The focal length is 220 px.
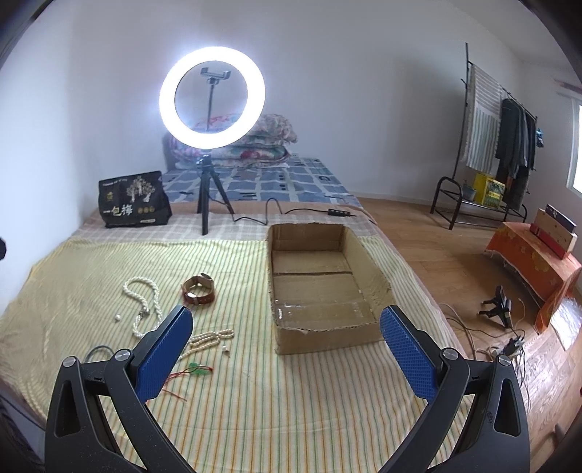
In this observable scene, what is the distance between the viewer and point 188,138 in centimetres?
47.3

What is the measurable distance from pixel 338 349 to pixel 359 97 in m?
1.794

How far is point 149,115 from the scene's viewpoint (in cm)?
87.0

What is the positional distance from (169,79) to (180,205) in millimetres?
418

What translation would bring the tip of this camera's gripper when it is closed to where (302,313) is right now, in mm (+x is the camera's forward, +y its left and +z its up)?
(202, -24, -73)

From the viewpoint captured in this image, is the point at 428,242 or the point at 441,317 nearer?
the point at 441,317

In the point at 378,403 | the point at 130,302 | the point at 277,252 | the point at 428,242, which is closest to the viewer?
the point at 378,403

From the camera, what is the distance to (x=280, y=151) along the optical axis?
1224 millimetres

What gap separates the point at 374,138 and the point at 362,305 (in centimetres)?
169.7

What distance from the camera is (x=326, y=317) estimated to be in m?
0.325

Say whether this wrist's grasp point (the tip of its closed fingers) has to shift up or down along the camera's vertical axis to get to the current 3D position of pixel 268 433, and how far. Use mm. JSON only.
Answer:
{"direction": "down", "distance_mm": 172}

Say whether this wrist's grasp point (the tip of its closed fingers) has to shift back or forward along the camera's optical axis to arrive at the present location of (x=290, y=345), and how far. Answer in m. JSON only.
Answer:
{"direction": "forward", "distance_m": 0.130}

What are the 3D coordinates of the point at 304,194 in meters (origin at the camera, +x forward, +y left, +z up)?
(0.866, -0.071, 0.187)

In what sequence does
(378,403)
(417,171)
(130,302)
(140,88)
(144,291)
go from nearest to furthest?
(378,403), (130,302), (144,291), (140,88), (417,171)

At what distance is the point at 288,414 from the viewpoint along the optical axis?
0.652 ft

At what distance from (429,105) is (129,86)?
2178 mm

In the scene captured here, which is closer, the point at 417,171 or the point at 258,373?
the point at 258,373

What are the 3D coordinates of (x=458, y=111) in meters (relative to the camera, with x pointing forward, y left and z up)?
(1.391, -1.647, 1.253)

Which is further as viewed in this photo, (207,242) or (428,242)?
(428,242)

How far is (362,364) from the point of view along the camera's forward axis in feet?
0.839

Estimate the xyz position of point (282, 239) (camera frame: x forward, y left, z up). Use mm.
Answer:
(467, 8, 5)

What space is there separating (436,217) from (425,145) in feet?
2.166

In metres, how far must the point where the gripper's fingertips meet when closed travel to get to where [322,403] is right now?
0.179

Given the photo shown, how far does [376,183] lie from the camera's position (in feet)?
5.965

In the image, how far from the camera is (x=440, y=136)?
1.550 metres

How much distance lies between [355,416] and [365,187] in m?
1.879

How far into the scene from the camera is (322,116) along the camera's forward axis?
1.519 metres
